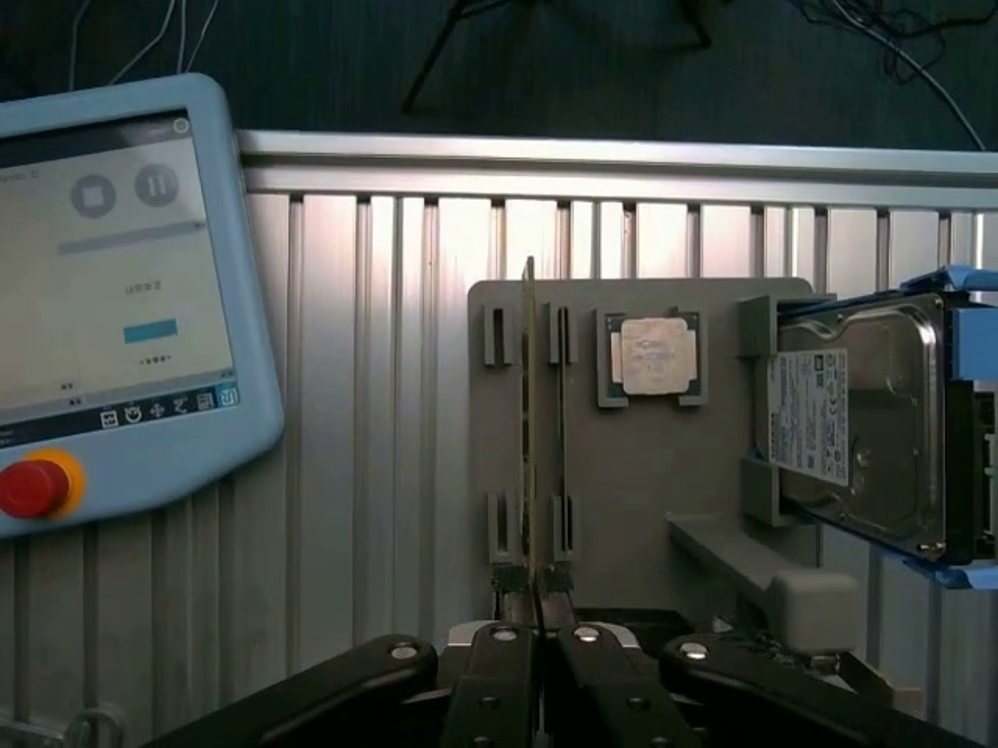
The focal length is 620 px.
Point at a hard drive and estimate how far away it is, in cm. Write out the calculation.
Pixel: (875, 443)
Opposite edges: (860, 300), (878, 542)
Apparent span = √((878 - 860)² + (542 - 300)²) = 243 px
Actual span ≈ 10.4 cm
Depth = focal length · actual span / apparent span = 620 · 10.4 / 243 = 26.5 cm
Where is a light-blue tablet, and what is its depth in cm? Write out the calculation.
Pixel: (141, 393)
Opposite edges: (78, 92), (147, 508)
Apparent span = √((147 - 78)² + (508 - 92)²) = 422 px
Actual span ≈ 22.8 cm
Depth = focal length · actual span / apparent span = 620 · 22.8 / 422 = 33.5 cm
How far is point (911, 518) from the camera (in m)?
0.233
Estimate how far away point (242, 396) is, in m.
0.326
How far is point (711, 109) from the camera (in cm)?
119.8
